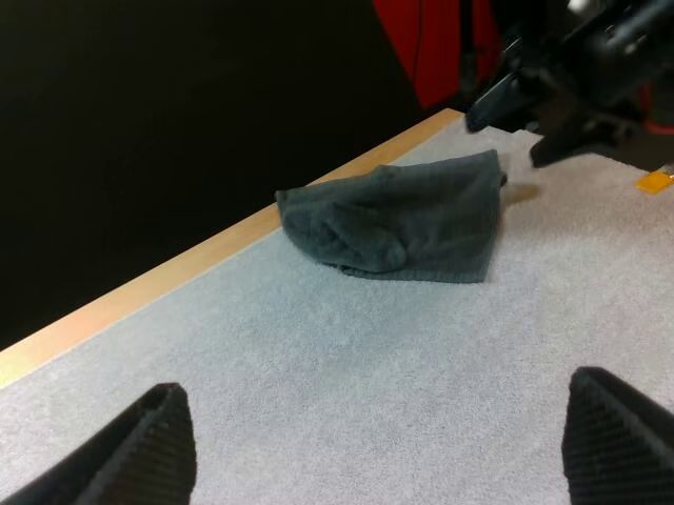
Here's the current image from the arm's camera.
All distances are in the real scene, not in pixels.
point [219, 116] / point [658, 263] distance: 716 millimeters
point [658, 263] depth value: 596 millimeters
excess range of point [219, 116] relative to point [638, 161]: 306 millimeters
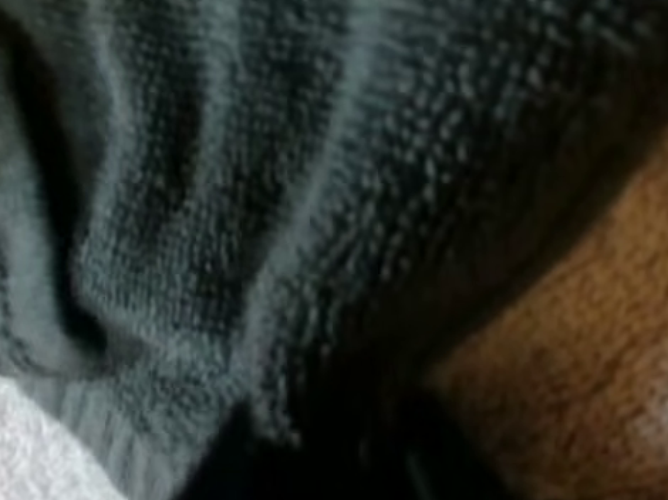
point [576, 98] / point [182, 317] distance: 65 millimeters
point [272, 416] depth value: 102 millimeters
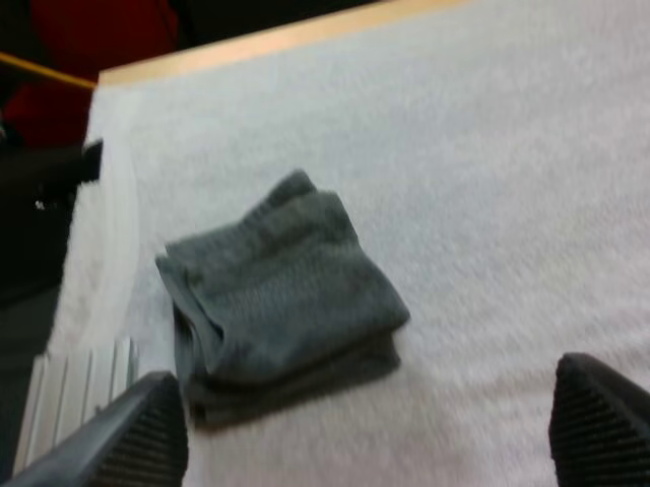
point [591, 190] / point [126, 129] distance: 486 millimeters
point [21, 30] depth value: 1235 millimeters
